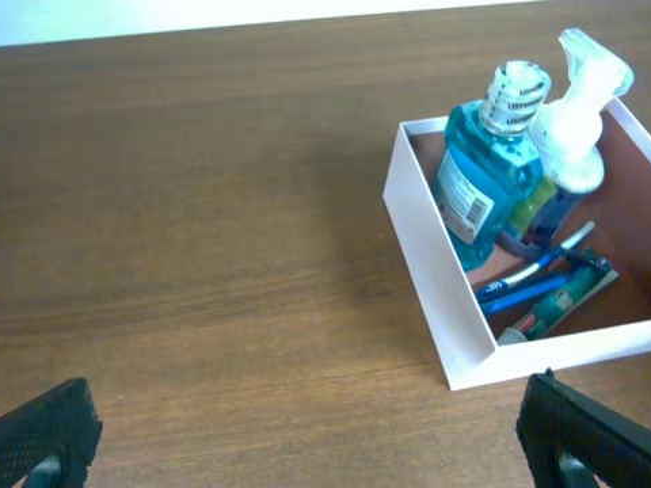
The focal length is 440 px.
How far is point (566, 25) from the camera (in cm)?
59.0
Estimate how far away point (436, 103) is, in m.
0.502
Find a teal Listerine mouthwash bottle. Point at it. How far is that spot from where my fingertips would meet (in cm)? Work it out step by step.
Where the fingertips would meet: pixel (306, 400), depth ≈ 9.5 cm
Teal Listerine mouthwash bottle: pixel (490, 174), depth ≈ 28.9 cm
Forward = object depth - fingertip depth = 28.9 - 9.5 = 19.4 cm
Right of the fingertips ≈ 11.9 cm
Down from the fingertips ≈ -8.0 cm
Total distance = √(forward² + right² + down²) = √(19.4² + 11.9² + (-8.0)²) = 24.1 cm
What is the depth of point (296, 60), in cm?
54.2
